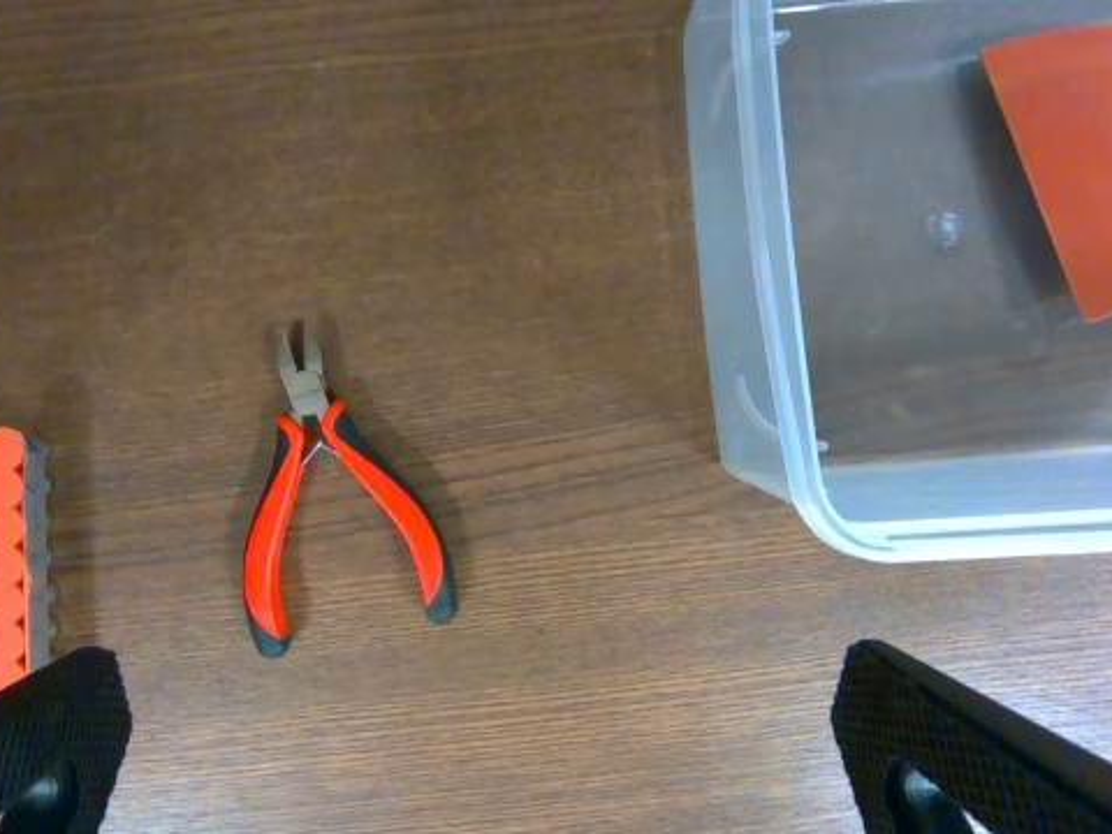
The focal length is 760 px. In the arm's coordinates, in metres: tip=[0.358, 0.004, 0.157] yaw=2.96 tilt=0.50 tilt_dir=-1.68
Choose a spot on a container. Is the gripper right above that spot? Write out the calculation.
Container: at (971, 427)
Where the gripper would land: (503, 535)
Offset right in the image ≈ 0.163 m
Offset up in the image ≈ 0.039 m
Image right, in the arm's axes = (cos(yaw), sin(yaw)) = (cos(2.96), sin(2.96)) = (-0.984, 0.181)
Image up, in the arm's axes = (-sin(yaw), cos(yaw)) = (-0.181, -0.984)
Move = offset right × image right + offset up × image up = 0.163 × (-0.984, 0.181) + 0.039 × (-0.181, -0.984) = (-0.167, -0.009) m
Target = tip + move = (0.358, 0.004) + (-0.167, -0.009) = (0.191, -0.005) m
Distance to move = √((-0.167)² + (-0.009)²) = 0.167 m
Lined up (within 0.02 m)? 0.167 ≥ 0.02, so no
